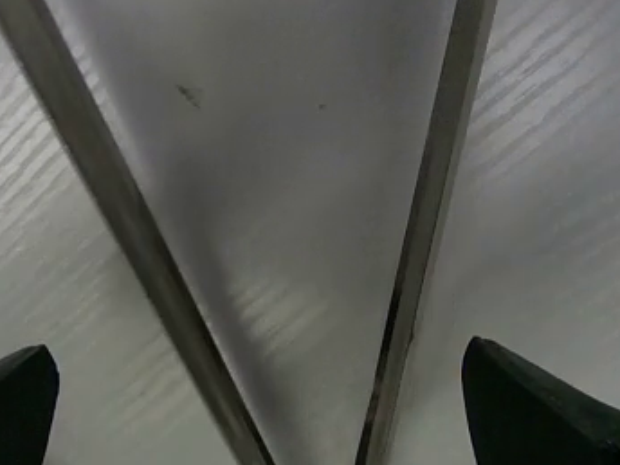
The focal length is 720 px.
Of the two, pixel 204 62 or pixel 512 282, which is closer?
pixel 204 62

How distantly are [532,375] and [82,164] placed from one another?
0.335 ft

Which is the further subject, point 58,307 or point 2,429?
point 58,307

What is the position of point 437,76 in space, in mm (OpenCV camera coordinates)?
(26, -32, 151)

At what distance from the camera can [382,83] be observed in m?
0.151

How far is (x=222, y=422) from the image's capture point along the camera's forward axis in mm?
181

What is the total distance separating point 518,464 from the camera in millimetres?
117

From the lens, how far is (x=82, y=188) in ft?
0.516

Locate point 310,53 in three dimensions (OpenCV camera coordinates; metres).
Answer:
(0.000, -0.037, 0.148)

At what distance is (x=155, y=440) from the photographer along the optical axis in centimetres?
18.3

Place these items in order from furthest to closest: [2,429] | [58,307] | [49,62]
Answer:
1. [58,307]
2. [49,62]
3. [2,429]

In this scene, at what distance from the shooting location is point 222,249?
6.44 inches

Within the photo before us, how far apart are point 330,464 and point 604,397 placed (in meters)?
0.072

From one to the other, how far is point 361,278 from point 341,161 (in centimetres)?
2.9

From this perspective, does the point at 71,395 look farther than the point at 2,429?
Yes

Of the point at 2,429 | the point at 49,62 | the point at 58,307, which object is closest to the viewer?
the point at 2,429

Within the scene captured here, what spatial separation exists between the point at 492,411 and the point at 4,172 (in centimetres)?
11.4

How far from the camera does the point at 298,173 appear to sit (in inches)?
6.21

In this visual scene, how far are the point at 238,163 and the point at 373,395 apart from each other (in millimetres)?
68

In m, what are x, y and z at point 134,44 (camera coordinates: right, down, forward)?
(-0.036, -0.038, 0.146)

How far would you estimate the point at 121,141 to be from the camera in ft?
0.504

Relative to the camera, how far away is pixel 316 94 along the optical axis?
0.497ft
